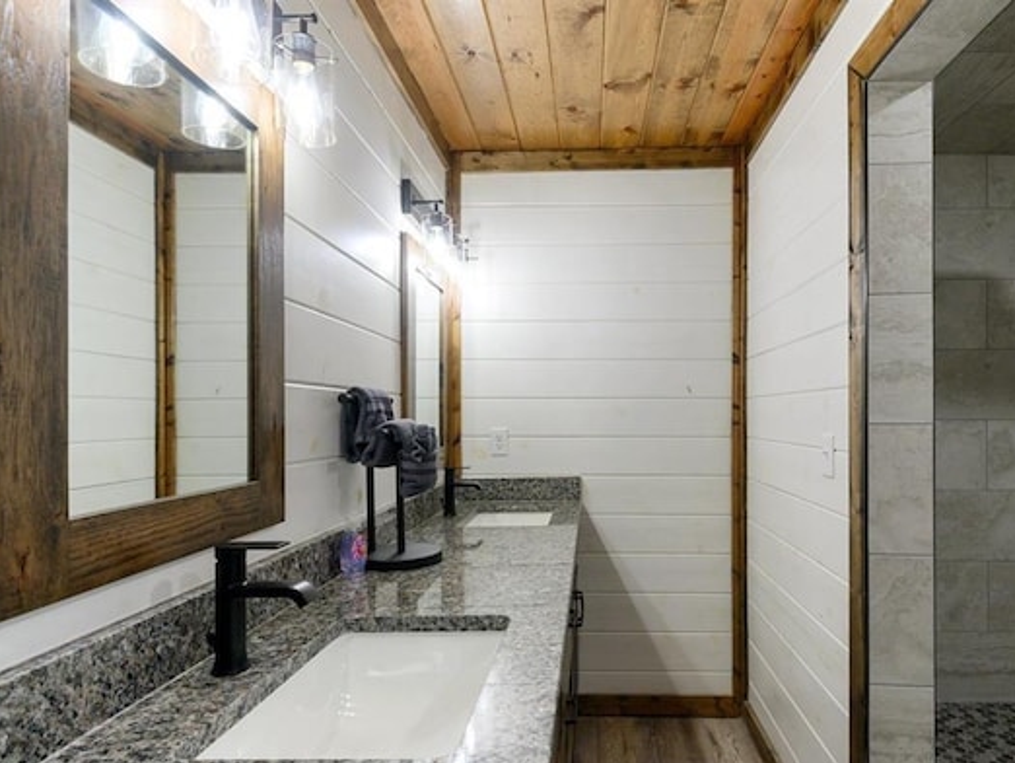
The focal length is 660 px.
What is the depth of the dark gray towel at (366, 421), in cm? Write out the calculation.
Endpoints: (364, 387), (364, 464)
Real size ≈ 19.2 cm
Size in the image = 464 - 387 = 77 px
Depth = focal length × real size / size in the image = 660 × 19.2 / 77 = 164.6 cm
